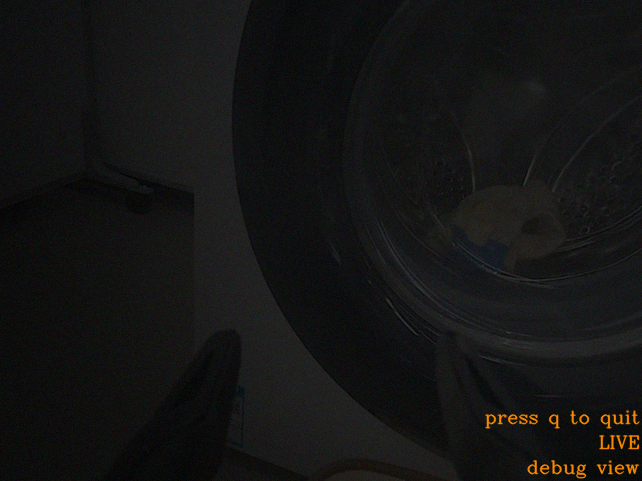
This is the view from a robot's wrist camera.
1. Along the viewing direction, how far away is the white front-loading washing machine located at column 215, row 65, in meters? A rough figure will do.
0.44 m
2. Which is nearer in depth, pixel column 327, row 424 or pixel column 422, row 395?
pixel column 422, row 395
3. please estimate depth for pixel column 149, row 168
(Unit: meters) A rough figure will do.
1.18 m
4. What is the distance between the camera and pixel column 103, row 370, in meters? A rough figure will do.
0.79 m
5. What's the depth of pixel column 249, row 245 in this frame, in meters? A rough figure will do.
0.50 m
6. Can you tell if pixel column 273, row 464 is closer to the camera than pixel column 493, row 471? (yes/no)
no
